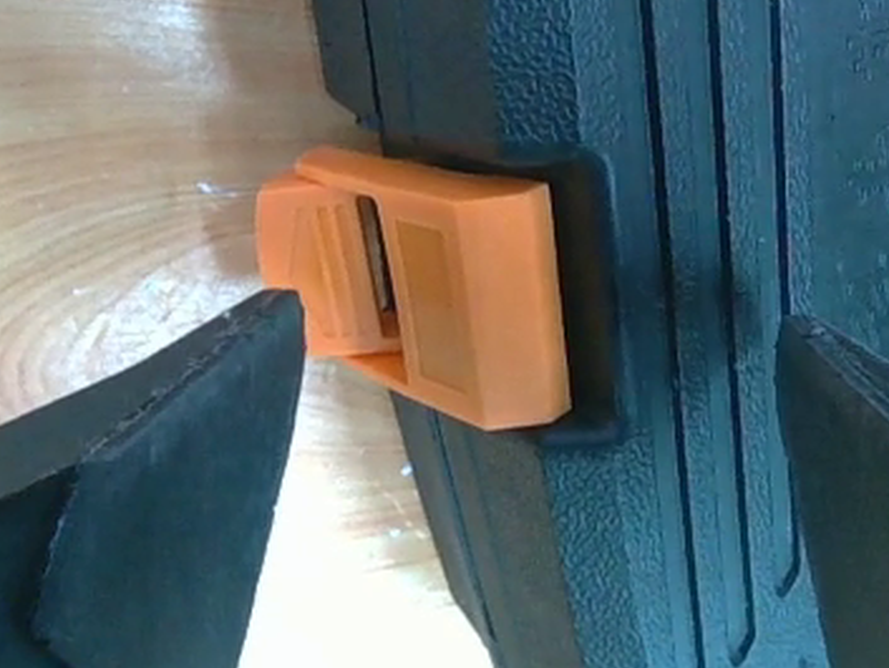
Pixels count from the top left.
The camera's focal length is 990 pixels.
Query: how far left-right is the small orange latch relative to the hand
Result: left: 13 mm
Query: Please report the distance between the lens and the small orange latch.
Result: approx. 137 mm
